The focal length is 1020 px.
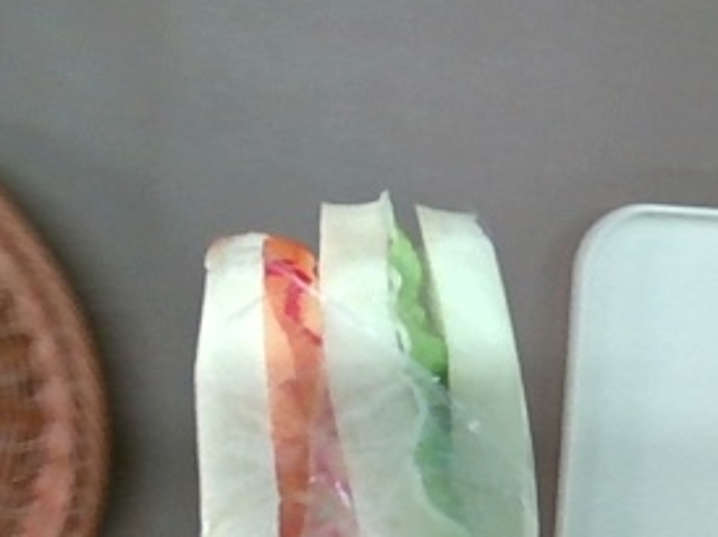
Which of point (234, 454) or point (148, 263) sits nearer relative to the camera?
point (234, 454)

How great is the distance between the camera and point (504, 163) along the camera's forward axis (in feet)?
1.630

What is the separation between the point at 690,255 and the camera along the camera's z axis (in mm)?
494

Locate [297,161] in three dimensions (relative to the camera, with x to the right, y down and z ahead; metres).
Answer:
(-0.028, -0.049, 0.499)

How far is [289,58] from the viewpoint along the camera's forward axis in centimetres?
49.8

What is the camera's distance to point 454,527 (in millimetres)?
131

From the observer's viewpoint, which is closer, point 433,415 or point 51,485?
point 433,415

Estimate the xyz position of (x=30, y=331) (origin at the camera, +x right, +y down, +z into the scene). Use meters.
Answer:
(-0.150, 0.031, 0.485)

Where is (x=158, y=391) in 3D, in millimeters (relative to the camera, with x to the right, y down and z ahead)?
(-96, 61, 503)

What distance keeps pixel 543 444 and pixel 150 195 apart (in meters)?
0.225

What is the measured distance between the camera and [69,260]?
502mm

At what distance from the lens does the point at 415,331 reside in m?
0.162

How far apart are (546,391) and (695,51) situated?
17.8 centimetres

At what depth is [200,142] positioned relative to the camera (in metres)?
0.500

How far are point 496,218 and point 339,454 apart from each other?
1.206ft

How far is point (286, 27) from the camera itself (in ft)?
1.632

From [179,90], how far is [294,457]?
0.381 m

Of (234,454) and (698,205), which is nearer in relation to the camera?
(234,454)

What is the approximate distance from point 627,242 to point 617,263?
0.011m

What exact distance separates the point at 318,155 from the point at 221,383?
1.149ft

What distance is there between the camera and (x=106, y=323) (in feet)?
1.648
